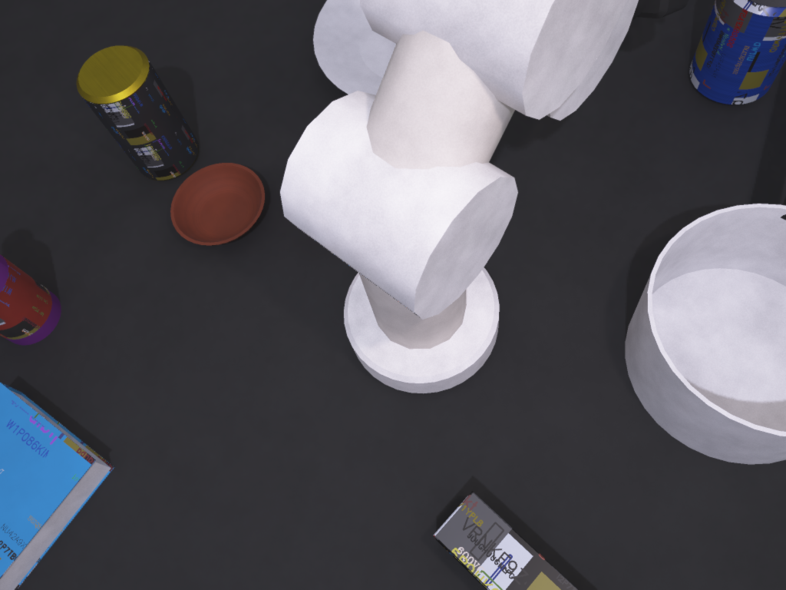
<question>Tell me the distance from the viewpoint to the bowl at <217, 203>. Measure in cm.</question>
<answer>Roughly 65.5 cm</answer>
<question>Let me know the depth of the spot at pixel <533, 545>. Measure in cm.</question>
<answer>Roughly 49.5 cm</answer>
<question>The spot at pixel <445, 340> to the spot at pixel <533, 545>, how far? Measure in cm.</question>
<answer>Roughly 16.4 cm</answer>
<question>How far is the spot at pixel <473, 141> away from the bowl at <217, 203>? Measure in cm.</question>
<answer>Roughly 36.5 cm</answer>
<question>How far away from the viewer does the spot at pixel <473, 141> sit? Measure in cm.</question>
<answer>Roughly 35.8 cm</answer>
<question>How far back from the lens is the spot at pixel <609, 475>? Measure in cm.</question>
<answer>Roughly 50.9 cm</answer>
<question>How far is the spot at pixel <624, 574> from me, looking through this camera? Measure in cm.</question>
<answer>Roughly 47.9 cm</answer>
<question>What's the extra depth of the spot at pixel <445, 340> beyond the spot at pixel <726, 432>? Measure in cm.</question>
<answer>Roughly 8.4 cm</answer>
